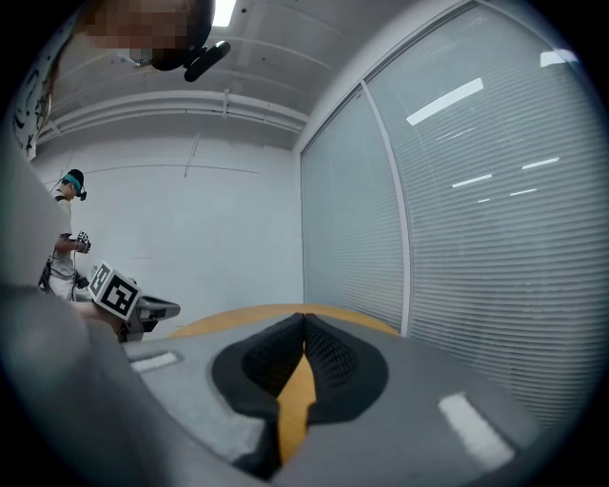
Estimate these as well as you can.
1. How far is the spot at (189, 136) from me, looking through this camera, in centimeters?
141.9cm
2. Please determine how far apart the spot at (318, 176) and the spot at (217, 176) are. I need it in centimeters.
124.6cm
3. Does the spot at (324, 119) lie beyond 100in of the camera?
no
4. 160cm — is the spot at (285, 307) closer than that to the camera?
yes
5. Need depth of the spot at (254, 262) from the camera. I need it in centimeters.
157.3cm
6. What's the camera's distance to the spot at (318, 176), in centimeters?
139.2cm
